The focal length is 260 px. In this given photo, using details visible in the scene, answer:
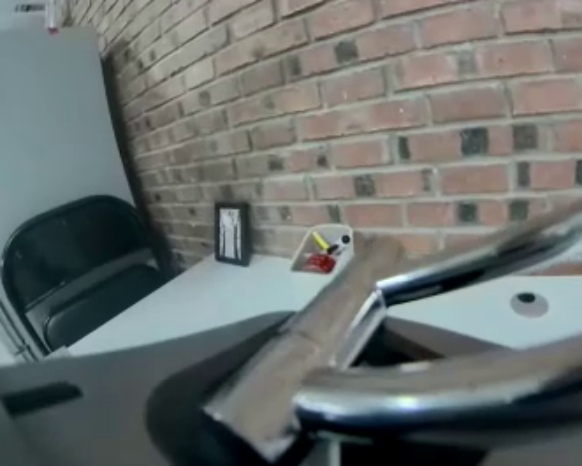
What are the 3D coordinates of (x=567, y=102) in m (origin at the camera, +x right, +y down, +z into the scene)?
(0.382, -0.165, 0.222)

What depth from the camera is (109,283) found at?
28.44 inches

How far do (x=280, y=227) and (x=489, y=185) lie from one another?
0.435 metres

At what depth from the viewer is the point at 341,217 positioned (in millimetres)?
514

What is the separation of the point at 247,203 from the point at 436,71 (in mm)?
487

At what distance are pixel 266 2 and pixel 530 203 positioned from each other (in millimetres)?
583

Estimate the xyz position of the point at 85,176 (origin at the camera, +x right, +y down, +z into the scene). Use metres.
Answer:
(-0.614, -0.142, 0.687)

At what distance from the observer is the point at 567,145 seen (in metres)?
0.248

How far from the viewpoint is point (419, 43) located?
29.7cm

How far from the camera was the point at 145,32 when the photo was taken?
1.926ft

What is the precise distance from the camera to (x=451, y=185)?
0.374m

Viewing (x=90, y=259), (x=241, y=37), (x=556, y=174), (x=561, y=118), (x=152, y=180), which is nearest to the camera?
(x=561, y=118)

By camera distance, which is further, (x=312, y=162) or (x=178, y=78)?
(x=178, y=78)

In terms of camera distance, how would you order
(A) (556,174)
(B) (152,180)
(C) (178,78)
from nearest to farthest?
(A) (556,174) → (C) (178,78) → (B) (152,180)

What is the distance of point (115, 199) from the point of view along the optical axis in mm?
729

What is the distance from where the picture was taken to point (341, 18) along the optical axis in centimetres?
33.4

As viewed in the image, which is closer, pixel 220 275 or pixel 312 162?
pixel 312 162

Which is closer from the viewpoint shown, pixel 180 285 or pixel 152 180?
pixel 180 285

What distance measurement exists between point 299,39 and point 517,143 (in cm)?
40.0

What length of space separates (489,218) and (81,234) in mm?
946

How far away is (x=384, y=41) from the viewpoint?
322 mm

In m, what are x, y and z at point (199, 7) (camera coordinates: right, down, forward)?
(-0.227, -0.497, 0.462)

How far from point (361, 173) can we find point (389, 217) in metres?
0.096
